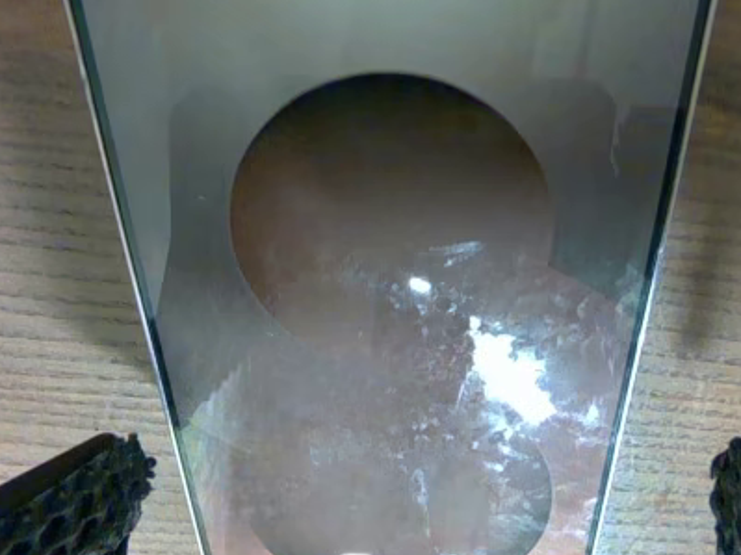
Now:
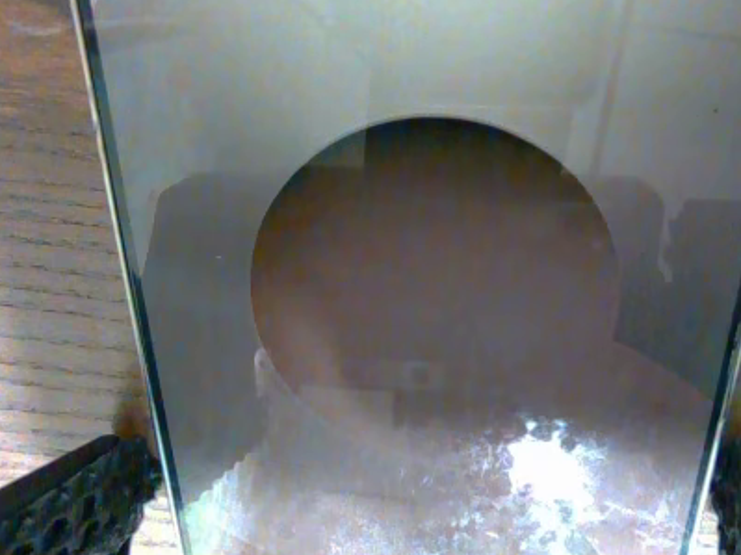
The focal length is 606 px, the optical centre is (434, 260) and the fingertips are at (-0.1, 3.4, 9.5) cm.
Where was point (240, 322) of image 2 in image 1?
[223, 255]
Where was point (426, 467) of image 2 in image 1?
[389, 379]
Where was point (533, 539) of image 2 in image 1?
[484, 439]
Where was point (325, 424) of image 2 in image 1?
[301, 343]
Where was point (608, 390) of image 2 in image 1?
[545, 310]
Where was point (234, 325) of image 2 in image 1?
[218, 259]
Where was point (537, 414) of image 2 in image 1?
[484, 332]
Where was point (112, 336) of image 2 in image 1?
[106, 270]
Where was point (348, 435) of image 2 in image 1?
[321, 353]
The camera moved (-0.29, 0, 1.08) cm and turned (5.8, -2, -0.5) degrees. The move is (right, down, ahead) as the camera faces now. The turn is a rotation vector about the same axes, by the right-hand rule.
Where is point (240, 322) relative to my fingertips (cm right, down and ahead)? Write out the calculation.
Same point in image 1: (223, 255)
Lens distortion: small
Without the rotation = (223, 255) rotated by (-5.8, 2, 0.5) degrees = (245, 314)
Disparity in y = 314 - 322 = -8 px, too small to triangulate
Estimated depth: about 7.6 cm
Right of the camera = (x - centre x) * depth / focal length = (240 - 434) * 7.6 / 606 = -2.4 cm
Down from the camera = (y - centre y) * depth / focal length = (322 - 260) * 7.6 / 606 = 0.8 cm
Offset = (right, down, depth) - fingertips = (-2.4, 0.8, 7.6) - (-0.1, 3.4, 9.5) = (-2.3, -2.6, -1.9) cm
If I closed now, would that point be between the fingertips? no
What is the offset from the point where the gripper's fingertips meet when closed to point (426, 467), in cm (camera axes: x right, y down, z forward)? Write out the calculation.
Same point in image 1: (389, 379)
Lens distortion: small
Without the rotation = (389, 379) rotated by (-5.8, 2, 0.5) degrees = (408, 444)
Disparity in y = 444 - 467 = -23 px
Pixels from centre = 444 - 260 = 184 px
Depth = (focal length * move down - pixels from centre * move ahead) / disparity = (606 * 0 - 184 * 1.08) / (-23) = (0 - 198.72) / (-23) = -198.72 / (-23) = 8.6 cm
Right of the camera = (x - centre x) * depth / focal length = (426 - 434) * 8.6 / 606 = -0.1 cm
Down from the camera = (y - centre y) * depth / focal length = (467 - 260) * 8.6 / 606 = 2.9 cm
Offset = (right, down, depth) - fingertips = (-0.1, 2.9, 8.6) - (-0.1, 3.4, 9.5) = (0.0, -0.5, -0.9) cm
If I closed now, would that point be between the fingertips? yes
